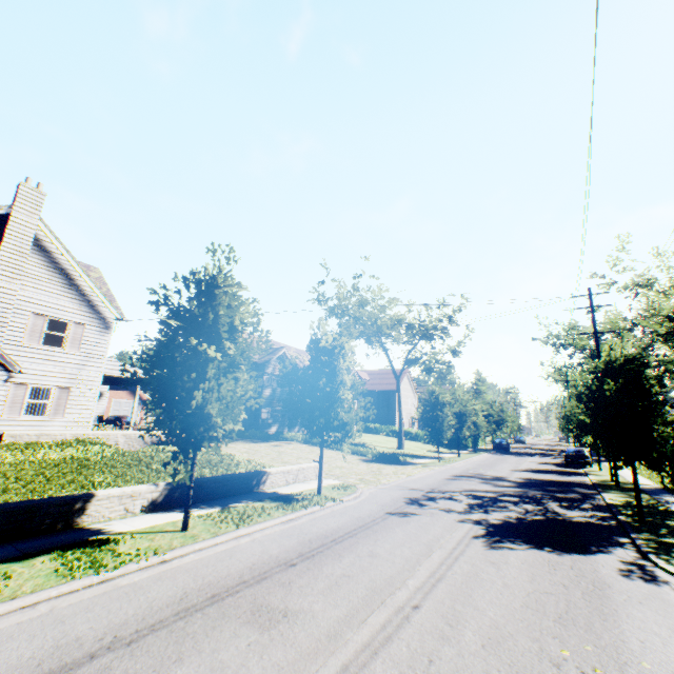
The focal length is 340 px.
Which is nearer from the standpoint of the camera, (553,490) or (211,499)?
(211,499)

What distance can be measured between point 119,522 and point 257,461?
1167 cm

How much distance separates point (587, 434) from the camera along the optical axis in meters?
22.6

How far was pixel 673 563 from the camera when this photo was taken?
7.92 meters

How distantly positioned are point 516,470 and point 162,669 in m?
27.4

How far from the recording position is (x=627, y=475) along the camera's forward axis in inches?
977

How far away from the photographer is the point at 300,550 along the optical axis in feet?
26.1

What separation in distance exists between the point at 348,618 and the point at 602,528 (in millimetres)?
10513

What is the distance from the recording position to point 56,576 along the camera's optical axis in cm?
595

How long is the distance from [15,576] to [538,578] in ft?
32.4

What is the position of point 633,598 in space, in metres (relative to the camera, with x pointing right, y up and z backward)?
(5.55, -4.90, -6.31)

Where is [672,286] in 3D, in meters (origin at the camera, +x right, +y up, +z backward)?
(18.48, 2.76, -18.56)

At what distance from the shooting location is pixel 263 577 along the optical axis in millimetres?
6508

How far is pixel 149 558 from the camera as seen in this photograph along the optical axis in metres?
6.86

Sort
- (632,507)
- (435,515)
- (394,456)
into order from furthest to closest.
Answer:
1. (394,456)
2. (632,507)
3. (435,515)

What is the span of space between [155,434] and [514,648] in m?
7.61

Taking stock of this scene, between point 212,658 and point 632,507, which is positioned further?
point 632,507

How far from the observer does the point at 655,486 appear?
20219 mm

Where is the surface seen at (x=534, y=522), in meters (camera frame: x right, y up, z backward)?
(6.60, -6.21, -11.27)

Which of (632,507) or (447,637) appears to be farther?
(632,507)

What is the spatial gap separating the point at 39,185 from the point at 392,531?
22784 mm

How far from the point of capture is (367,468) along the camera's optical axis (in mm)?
22406

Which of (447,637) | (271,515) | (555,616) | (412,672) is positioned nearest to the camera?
(412,672)
